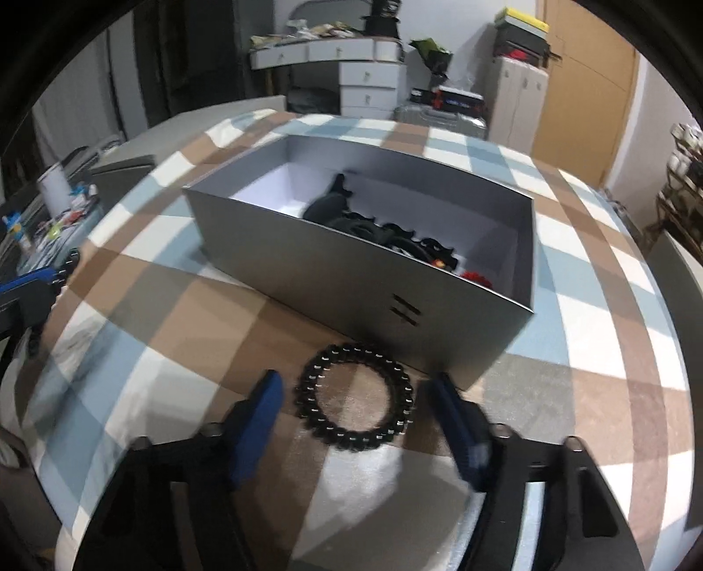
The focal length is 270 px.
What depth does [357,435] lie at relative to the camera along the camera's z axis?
0.336 feet

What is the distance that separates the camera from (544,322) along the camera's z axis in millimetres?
147

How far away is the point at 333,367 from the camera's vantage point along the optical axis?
12.9 centimetres

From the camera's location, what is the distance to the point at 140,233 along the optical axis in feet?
0.68

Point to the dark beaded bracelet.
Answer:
[355,397]

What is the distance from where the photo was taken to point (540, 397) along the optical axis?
117 mm

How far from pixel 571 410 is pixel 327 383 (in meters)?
0.14

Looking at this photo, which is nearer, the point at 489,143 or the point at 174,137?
the point at 174,137

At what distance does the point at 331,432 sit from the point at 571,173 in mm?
2440

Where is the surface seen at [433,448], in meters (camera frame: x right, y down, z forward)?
(0.033, 0.063, 0.105)

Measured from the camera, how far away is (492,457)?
65 millimetres

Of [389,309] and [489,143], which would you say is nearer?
[389,309]

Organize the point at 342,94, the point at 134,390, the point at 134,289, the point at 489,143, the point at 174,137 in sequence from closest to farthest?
the point at 134,390
the point at 134,289
the point at 174,137
the point at 489,143
the point at 342,94

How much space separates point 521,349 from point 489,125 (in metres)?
1.56

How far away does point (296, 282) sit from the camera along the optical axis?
12.8 cm

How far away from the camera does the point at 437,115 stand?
1039 mm

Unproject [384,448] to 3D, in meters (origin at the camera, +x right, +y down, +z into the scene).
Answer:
(0.011, 0.062, 0.105)

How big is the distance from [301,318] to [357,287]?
0.172ft
